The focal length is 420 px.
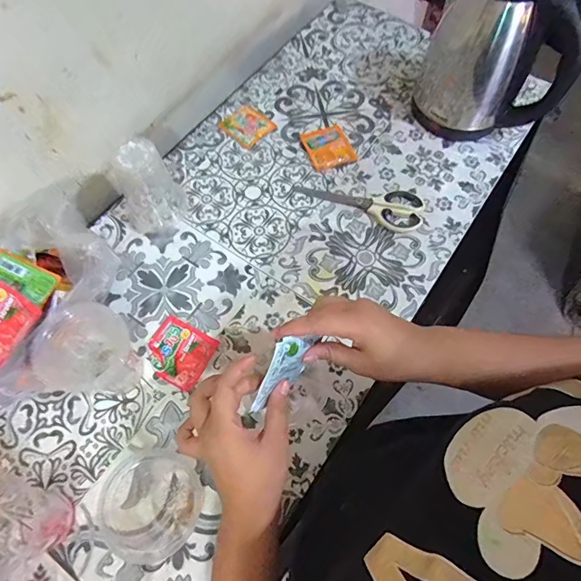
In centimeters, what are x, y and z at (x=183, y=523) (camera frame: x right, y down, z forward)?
(-11.5, 25.2, 44.9)

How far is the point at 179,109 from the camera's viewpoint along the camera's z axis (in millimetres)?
697

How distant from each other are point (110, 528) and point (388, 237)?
1.652ft

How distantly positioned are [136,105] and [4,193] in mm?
229

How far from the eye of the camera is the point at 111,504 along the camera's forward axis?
0.46 m

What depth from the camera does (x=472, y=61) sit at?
0.61 metres

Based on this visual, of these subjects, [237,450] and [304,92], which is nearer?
[237,450]

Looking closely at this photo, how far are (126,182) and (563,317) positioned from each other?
150.1 centimetres

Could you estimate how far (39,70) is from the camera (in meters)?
0.48

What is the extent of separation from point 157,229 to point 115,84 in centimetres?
20.3

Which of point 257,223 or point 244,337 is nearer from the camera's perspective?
point 244,337

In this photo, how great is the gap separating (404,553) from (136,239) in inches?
20.59

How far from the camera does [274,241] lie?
1.986 ft

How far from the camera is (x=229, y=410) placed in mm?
329

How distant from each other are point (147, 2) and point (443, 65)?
435 millimetres

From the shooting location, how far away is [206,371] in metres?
0.53

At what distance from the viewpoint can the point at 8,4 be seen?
16.60 inches

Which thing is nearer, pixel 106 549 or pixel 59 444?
pixel 106 549

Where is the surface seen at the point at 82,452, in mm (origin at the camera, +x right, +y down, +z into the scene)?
(-242, 188, 483)

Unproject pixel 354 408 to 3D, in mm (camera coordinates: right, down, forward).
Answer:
(78, 144, 508)

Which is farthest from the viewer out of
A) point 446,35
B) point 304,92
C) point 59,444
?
point 304,92

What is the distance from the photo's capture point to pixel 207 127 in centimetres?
69.4

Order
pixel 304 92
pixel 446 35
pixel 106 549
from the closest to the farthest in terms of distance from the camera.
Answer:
pixel 106 549, pixel 446 35, pixel 304 92
